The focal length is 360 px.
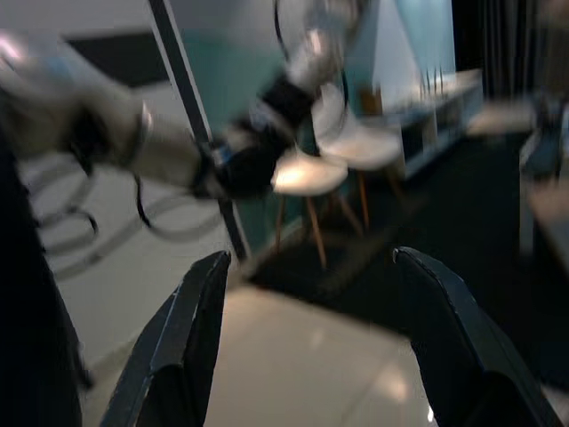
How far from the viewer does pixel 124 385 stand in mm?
64

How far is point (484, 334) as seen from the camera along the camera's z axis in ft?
0.24

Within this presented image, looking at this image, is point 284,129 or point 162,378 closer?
point 162,378

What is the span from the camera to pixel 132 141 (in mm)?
302

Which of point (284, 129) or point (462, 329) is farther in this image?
point (284, 129)

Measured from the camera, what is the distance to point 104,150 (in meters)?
0.29

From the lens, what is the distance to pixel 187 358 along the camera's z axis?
0.07 metres

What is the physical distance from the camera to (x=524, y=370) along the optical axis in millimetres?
67

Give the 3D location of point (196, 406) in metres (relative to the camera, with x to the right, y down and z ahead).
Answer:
(-0.018, 0.042, 0.075)

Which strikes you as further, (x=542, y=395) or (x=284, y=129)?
(x=284, y=129)

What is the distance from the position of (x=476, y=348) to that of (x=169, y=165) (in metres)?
0.32

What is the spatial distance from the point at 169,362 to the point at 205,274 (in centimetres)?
2.7

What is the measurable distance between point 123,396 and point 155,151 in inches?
11.36

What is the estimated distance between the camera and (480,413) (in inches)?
2.75

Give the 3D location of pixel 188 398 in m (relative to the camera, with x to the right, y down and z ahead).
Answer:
(-0.019, 0.038, 0.071)

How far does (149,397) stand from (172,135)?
0.996 ft

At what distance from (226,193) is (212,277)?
12.46 inches

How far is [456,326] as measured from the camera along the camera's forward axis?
75mm

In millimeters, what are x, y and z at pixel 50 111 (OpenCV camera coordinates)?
(-162, -67, 246)

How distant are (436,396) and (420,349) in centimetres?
1.2

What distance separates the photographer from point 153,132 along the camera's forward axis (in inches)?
12.37
